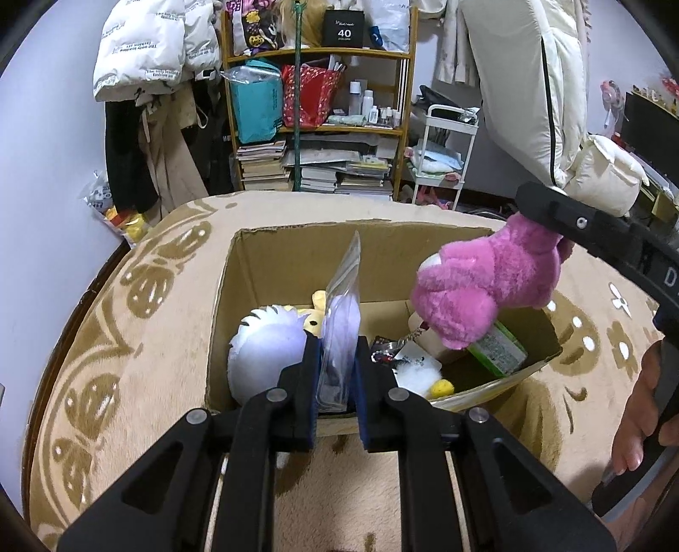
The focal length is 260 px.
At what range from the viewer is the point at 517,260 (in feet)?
0.358

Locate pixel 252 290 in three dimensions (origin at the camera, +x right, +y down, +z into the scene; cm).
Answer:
(-8.1, 1.3, 24.6)

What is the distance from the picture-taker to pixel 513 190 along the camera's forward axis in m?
1.241

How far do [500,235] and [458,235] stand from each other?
11.6 centimetres

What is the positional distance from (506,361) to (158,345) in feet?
1.105

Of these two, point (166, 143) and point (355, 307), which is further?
point (166, 143)

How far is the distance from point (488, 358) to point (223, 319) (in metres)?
0.180

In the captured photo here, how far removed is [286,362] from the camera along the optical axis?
0.466ft

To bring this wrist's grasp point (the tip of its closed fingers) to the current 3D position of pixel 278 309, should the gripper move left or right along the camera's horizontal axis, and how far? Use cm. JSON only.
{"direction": "left", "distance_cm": 3.7}

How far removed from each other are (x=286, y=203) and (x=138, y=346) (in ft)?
1.110

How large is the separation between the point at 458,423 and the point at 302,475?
17.3 cm

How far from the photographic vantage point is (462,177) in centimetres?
83.2

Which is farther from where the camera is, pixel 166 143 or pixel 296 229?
pixel 166 143

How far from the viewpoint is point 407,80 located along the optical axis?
0.715 metres

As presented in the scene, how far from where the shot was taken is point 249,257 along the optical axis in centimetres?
21.6

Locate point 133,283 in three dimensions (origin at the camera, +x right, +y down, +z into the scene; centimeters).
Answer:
(-30.1, 1.0, 30.6)

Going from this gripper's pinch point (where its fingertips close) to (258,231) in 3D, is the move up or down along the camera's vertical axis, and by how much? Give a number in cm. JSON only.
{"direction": "up", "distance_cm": 7.1}

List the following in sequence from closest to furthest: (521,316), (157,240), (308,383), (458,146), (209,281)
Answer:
(308,383), (521,316), (209,281), (157,240), (458,146)

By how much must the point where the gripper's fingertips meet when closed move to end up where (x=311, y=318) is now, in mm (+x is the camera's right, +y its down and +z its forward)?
(-20, 0, 88)

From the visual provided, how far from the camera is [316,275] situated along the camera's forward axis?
0.801 ft

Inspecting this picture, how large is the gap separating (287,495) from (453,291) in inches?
8.00

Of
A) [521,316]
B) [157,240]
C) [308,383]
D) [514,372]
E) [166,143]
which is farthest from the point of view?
[166,143]

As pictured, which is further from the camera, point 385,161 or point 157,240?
point 385,161

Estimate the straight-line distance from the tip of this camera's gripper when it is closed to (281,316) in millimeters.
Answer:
49

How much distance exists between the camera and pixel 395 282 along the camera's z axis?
266 millimetres

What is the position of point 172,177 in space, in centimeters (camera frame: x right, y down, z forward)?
(-64.8, -39.8, 84.1)

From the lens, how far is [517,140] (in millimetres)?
636
